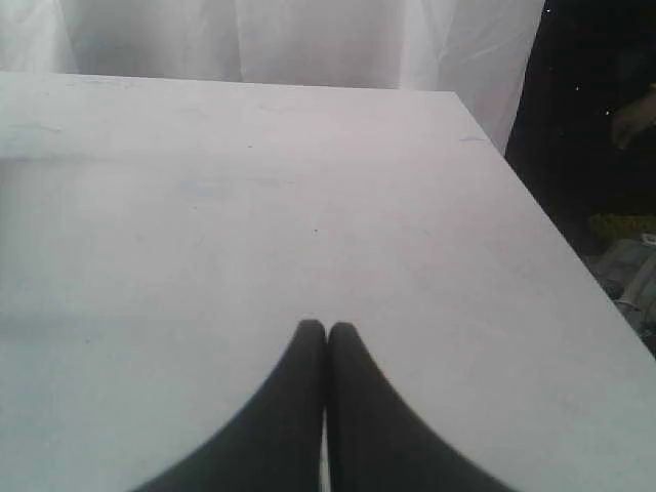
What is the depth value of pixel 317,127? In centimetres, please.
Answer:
58.1 centimetres
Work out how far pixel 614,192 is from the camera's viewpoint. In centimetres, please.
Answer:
145.9 centimetres
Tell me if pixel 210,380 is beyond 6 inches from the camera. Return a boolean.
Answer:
true
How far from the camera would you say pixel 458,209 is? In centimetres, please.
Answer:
45.3 centimetres
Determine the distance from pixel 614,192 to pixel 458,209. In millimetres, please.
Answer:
1232 millimetres
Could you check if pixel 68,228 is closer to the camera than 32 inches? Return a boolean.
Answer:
true
